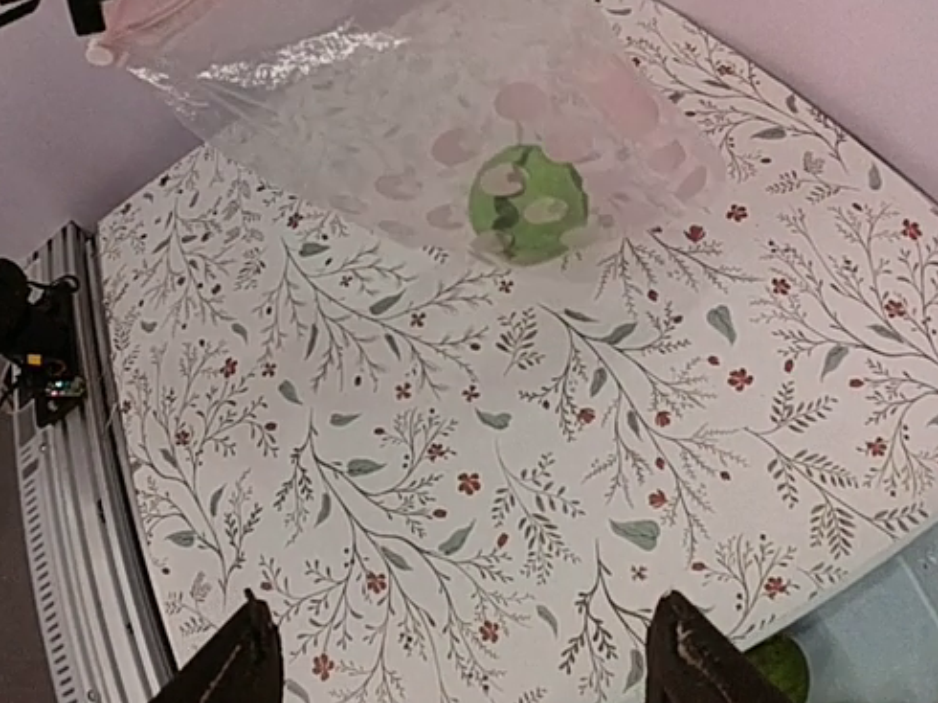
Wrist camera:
### Determine the left-right offset of the light-blue basket at (929, 623) from the fingertips.
Just about 28.7cm right.

### The light-blue basket at (929, 623): how far in front of the fingers, along the direction the hand points?
11.0cm along the approach axis.

### From the gripper's perspective, how far above or below its aim is the light-blue basket at (929, 623)?
That's 21.4cm down, gripper frame.

